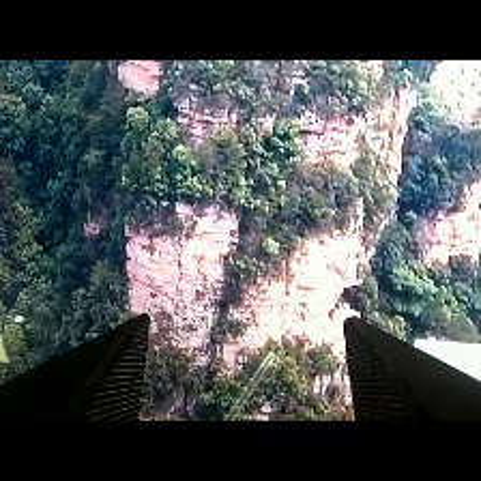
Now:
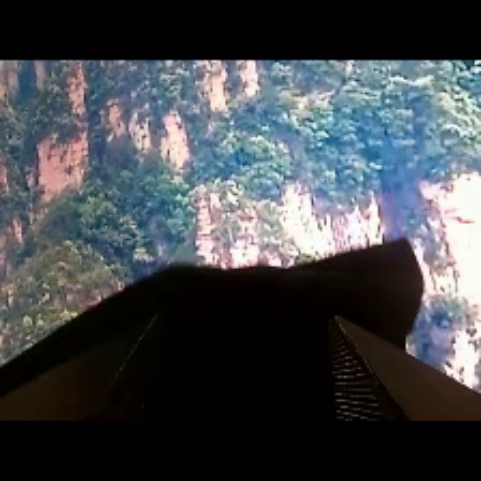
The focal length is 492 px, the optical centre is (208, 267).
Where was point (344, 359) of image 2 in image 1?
on the gripper
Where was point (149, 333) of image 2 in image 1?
on the gripper
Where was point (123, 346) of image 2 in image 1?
on the gripper
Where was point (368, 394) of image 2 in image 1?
on the gripper
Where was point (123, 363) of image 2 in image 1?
on the gripper
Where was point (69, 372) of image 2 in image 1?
on the gripper
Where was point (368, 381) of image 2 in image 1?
on the gripper
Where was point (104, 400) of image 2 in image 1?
on the gripper
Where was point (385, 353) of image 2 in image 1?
on the gripper
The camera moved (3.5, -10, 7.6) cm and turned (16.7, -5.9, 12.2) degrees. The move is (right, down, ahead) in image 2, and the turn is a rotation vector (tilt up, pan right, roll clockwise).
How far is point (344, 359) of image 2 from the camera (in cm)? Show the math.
Same point in image 1: it moves with the camera, so can't triangulate
Depth ≈ 14.7 cm
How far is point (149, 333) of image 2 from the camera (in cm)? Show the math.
Same point in image 1: it moves with the camera, so can't triangulate
Depth ≈ 15.6 cm
